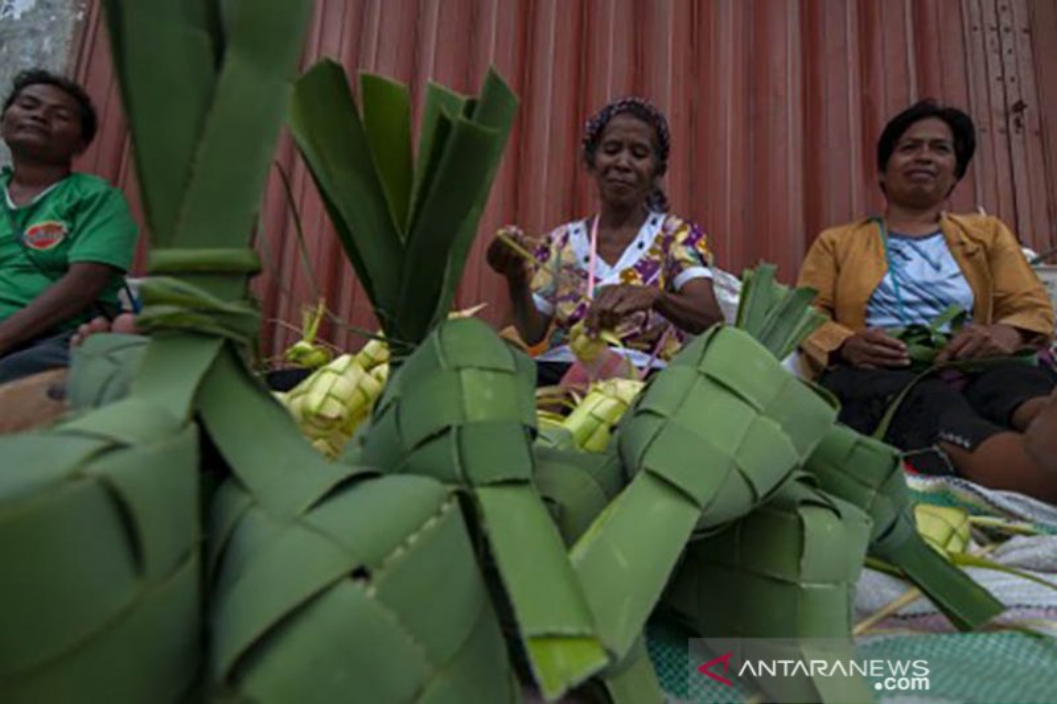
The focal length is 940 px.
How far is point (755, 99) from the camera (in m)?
2.562
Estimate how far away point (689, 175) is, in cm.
254.3
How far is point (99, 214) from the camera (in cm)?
216.3
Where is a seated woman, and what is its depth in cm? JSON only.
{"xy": [615, 254], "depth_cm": 231.2}
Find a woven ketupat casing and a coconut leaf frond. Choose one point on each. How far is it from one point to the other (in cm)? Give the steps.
Woven ketupat casing: pixel (496, 466), depth ≈ 50.2 cm
Coconut leaf frond: pixel (402, 193), depth ≈ 61.6 cm
Difference in the image plane ≈ 17.8 cm
Depth difference = 61.6 - 50.2 = 11.4 cm
Distance = √(difference in the image plane² + depth difference²) = √(17.8² + 11.4²) = 21.1 cm
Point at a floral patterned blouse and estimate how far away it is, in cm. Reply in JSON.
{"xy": [636, 266], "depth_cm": 226.1}
